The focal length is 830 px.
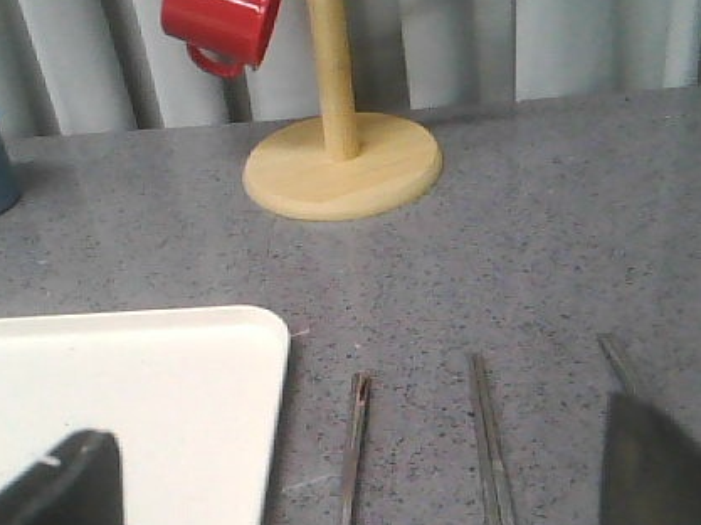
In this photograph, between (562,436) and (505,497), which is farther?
(562,436)

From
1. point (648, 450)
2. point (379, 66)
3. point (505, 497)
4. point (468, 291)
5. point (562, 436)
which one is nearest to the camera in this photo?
point (648, 450)

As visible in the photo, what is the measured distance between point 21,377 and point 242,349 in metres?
0.123

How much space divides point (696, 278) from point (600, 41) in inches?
10.73

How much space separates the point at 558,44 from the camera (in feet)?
2.194

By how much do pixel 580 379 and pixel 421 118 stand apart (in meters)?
0.323

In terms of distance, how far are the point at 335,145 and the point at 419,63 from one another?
13.0 cm

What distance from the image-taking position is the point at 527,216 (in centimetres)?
54.5

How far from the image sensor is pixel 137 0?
66.6 cm

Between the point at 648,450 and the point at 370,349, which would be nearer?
the point at 648,450

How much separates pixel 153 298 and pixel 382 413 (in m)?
0.178

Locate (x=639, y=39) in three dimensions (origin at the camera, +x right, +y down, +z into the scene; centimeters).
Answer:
(23.6, -18.2, 67.8)

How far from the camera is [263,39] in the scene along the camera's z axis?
542 millimetres

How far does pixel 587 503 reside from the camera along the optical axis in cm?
35.7

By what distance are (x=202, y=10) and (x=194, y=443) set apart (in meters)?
0.278

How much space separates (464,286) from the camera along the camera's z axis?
1.611ft

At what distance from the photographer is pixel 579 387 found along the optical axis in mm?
413

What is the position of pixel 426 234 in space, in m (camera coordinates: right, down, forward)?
(0.050, -0.018, 0.541)

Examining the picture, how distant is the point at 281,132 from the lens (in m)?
0.659

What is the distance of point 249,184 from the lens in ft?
1.982

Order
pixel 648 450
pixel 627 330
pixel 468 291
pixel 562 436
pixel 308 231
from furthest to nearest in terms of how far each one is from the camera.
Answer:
1. pixel 308 231
2. pixel 468 291
3. pixel 627 330
4. pixel 562 436
5. pixel 648 450

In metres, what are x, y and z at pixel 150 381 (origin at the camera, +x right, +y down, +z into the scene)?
(-0.108, 0.064, 0.447)

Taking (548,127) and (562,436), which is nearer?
(562,436)
